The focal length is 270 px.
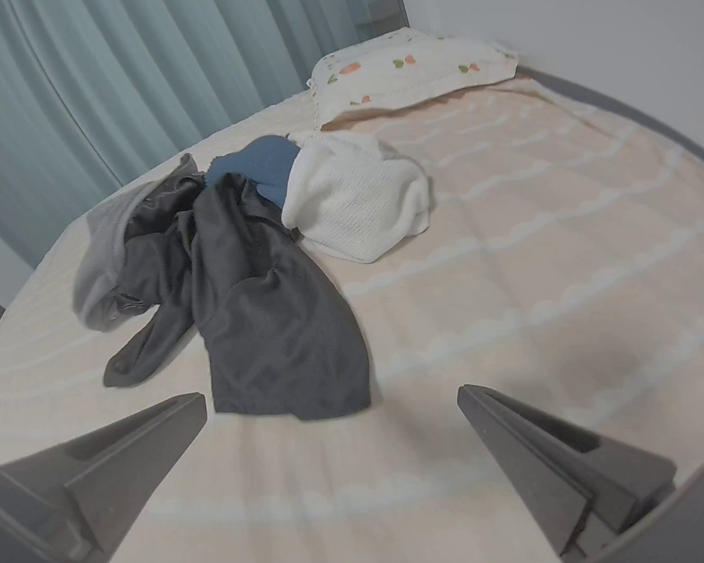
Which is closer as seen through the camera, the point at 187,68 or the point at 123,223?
the point at 123,223

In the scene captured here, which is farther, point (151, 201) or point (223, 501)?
point (151, 201)

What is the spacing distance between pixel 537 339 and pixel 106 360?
1.518 ft

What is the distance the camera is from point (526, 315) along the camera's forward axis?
0.596 ft

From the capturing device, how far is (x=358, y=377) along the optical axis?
0.597 feet

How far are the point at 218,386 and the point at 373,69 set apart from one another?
0.575 meters

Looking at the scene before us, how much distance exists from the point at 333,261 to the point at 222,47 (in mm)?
1347

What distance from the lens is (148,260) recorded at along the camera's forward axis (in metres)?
0.252

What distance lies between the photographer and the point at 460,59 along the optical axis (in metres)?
0.419

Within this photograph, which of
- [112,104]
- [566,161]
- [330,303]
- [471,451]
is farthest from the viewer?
[112,104]

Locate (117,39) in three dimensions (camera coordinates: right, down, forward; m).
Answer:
(-1.090, -1.131, 0.699)

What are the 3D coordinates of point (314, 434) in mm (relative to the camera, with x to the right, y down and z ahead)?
(-24, 104, 172)

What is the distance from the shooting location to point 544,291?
187 millimetres

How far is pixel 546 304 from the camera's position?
181 millimetres

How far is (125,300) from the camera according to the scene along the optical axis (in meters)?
0.296

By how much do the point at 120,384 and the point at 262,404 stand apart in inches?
7.38

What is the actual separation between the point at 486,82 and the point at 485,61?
0.049 m

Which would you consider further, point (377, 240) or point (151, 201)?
point (151, 201)

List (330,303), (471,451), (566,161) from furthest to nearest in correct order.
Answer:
(566,161)
(330,303)
(471,451)

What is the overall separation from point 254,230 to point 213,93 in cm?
129.4

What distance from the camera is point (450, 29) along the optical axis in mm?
557

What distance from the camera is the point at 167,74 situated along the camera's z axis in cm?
91.0

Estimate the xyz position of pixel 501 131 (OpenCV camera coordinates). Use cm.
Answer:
(22.4, -21.3, 34.0)
